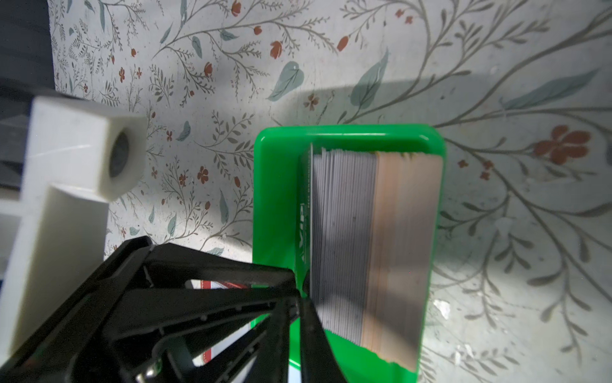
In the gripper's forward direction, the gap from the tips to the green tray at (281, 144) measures 6.2 centimeters.
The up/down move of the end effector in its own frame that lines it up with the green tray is 5.1 centimeters up.
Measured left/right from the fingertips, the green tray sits 0.7 centimeters to the left.
